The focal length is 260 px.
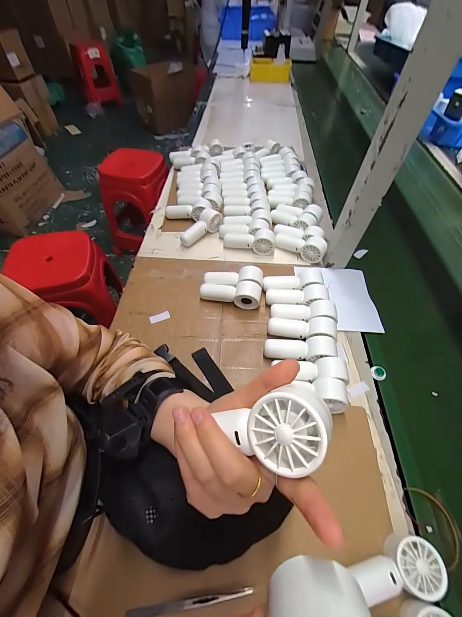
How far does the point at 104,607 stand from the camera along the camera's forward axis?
0.266 m

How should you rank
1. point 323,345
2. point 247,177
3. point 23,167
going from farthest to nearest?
point 23,167 > point 247,177 > point 323,345

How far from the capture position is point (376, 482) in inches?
13.34

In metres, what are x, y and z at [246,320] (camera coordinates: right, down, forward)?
(0.028, 0.021, 0.474)

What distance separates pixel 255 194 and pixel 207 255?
0.683ft

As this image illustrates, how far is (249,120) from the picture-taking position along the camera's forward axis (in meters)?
1.100

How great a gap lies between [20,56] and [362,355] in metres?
2.904

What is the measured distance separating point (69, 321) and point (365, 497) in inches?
16.56

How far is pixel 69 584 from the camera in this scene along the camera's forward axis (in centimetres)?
27.2

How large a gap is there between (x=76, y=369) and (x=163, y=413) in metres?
0.116

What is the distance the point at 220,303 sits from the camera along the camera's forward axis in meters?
0.492

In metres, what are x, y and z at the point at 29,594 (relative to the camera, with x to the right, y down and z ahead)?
(-0.158, 0.224, 0.205)

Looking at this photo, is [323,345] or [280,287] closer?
[323,345]

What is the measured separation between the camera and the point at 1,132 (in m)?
1.383

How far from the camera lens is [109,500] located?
0.903 feet

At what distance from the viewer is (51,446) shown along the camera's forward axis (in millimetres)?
230

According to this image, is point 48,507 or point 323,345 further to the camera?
point 323,345

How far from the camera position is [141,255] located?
0.571m

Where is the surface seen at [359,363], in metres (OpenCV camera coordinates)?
(0.212, 0.090, 0.431)

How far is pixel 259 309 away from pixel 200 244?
219mm

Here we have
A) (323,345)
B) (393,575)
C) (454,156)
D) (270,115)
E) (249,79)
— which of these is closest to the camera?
(393,575)

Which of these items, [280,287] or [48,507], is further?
[280,287]

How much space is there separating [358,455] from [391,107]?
471mm
